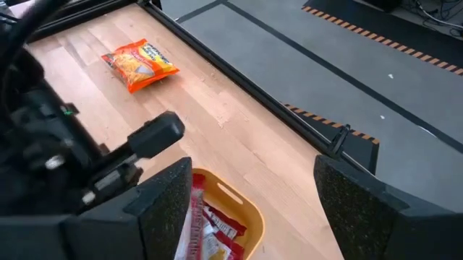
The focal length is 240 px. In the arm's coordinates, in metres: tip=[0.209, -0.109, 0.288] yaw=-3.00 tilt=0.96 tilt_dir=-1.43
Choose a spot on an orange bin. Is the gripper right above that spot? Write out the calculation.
Orange bin: at (222, 196)
Going straight down, the gripper lands at: (237, 248)
Gap right in the image ~ -0.022 m
Gap up in the image ~ 0.075 m
Image right, in the arm's axes = (cos(yaw), sin(yaw)) = (cos(-3.00), sin(-3.00)) = (-0.990, -0.141)
Image up, in the arm's axes = (-sin(yaw), cos(yaw)) = (0.141, -0.990)
Move = gap right * image right + gap up * image up = -0.022 * (-0.990, -0.141) + 0.075 * (0.141, -0.990) = (0.032, -0.071) m
Target = tip + move = (0.209, -0.109) + (0.032, -0.071) = (0.241, -0.180) m
Length of the move = sqrt(0.032**2 + (-0.071)**2) = 0.078 m
Lined up (within 0.02 m)? 0.078 >= 0.02, so no
